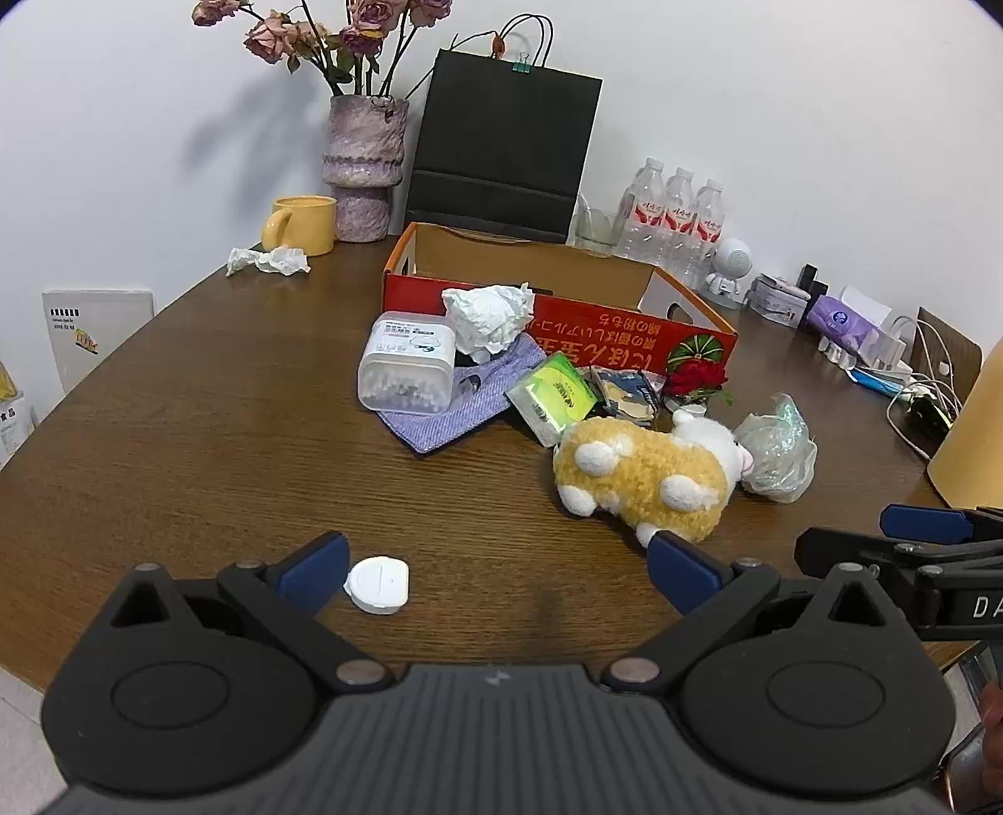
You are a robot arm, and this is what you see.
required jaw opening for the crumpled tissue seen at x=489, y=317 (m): 0.06
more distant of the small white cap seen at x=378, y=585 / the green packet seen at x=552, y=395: green packet
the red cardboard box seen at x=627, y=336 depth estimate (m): 0.40
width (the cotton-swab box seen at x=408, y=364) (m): 0.06
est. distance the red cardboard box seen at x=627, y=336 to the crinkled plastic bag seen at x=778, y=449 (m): 0.17
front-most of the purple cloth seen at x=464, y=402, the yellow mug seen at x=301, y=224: purple cloth
